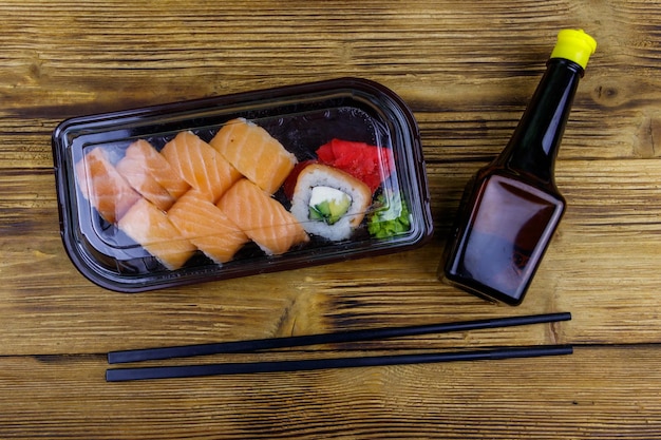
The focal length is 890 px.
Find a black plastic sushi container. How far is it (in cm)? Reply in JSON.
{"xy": [284, 126], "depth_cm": 43.3}
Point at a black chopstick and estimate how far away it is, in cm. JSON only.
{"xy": [331, 364], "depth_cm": 45.1}
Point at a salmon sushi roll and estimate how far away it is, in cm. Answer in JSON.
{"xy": [262, 217], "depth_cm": 42.1}
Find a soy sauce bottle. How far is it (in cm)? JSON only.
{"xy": [517, 190], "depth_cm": 41.0}
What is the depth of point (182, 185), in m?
0.421
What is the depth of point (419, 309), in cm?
46.0
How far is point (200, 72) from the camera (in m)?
0.453
